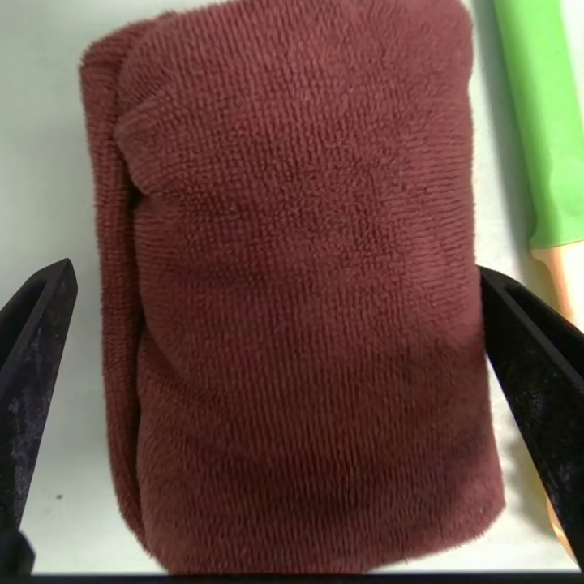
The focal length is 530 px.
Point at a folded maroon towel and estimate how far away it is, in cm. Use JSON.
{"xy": [294, 284], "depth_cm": 9.0}
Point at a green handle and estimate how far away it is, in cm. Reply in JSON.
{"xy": [550, 137], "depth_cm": 13.1}
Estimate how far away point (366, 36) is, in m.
0.088
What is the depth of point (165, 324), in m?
0.099
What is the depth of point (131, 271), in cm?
10.8
